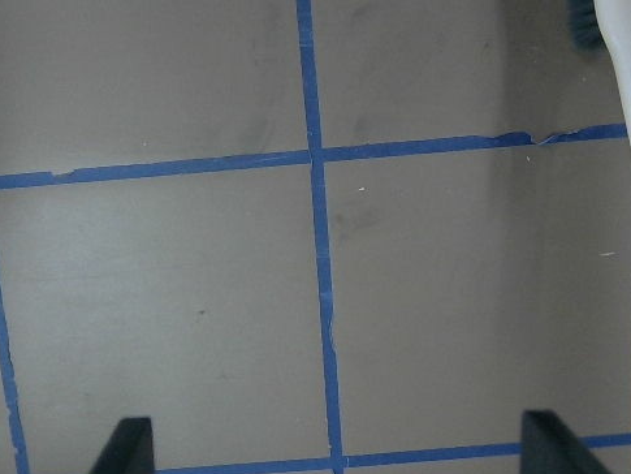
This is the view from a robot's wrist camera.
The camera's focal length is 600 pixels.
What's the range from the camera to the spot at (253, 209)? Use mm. Approx. 436 mm.
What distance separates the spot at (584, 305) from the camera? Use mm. Approx. 461 mm.
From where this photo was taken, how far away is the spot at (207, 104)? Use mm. Approx. 418 mm.
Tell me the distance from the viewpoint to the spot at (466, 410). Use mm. Approx. 476 mm.
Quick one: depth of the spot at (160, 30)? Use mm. Approx. 406 mm.
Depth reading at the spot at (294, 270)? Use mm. Approx. 447 mm.
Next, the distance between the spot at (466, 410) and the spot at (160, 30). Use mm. Approx. 362 mm.
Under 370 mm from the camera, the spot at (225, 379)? No.
